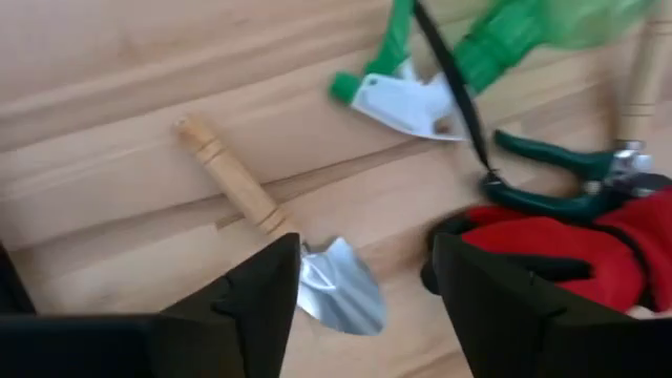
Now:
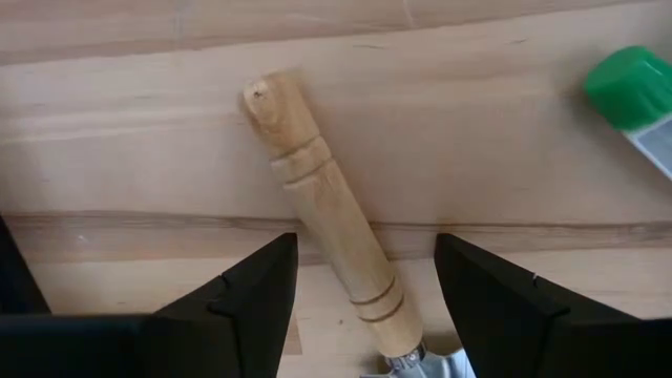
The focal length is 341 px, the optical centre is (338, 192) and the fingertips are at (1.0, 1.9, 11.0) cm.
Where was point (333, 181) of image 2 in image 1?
[232, 158]
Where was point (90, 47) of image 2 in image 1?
[77, 126]
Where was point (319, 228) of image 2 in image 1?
[226, 186]
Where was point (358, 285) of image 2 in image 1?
[256, 213]
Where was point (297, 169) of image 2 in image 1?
[209, 154]
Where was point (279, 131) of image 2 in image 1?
[195, 137]
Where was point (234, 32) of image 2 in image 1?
[164, 101]
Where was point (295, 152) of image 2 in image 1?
[206, 146]
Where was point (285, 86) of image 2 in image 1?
[197, 118]
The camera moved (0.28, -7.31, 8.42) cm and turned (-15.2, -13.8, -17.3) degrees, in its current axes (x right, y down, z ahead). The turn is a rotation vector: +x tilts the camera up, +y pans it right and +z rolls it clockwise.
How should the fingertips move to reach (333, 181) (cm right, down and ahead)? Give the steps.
Match in image 1: (232, 158)
Lens distortion: small
Without the rotation = (232, 158) rotated by (15.2, 13.8, 17.3) degrees = (341, 47)
Shift in y = 47 - 181 = -134 px
Pixels from centre = 47 - 192 = -145 px
Depth = (focal length · move down - pixels from centre · move ahead) / shift = (341 · (-7.31) - (-145) · 8.42) / (-134) = (-2492.71 - (-1220.9)) / (-134) = -1271.81 / (-134) = 9.5 cm
Right of the camera = (x - centre x) · depth / focal length = (333 - 338) · 9.5 / 341 = -0.1 cm
Down from the camera = (y - centre y) · depth / focal length = (181 - 192) · 9.5 / 341 = -0.3 cm
From the fingertips = (right, down, depth) - fingertips = (-0.1, -0.3, 9.5) - (1.0, 1.9, 11.0) = (-1.1, -2.2, -1.5) cm
Between the fingers? no
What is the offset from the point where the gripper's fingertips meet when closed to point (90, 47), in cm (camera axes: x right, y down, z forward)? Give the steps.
Match in image 1: (77, 126)
Lens distortion: small
Without the rotation = (77, 126) rotated by (15.2, 13.8, 17.3) degrees = (209, -22)
Shift in x = 209 - 90 = 119 px
Pixels from centre = 209 - 338 = -129 px
Depth = (focal length · move right - pixels from centre · move ahead) / shift = (341 · 0.28 - (-129) · 8.42) / 119 = (95.48 - (-1086.18)) / 119 = 1181.66 / 119 = 9.9 cm
Right of the camera = (x - centre x) · depth / focal length = (90 - 338) · 9.9 / 341 = -7.2 cm
Down from the camera = (y - centre y) · depth / focal length = (47 - 192) · 9.9 / 341 = -4.2 cm
From the fingertips = (right, down, depth) - fingertips = (-7.2, -4.2, 9.9) - (1.0, 1.9, 11.0) = (-8.2, -6.1, -1.1) cm
Between the fingers? no
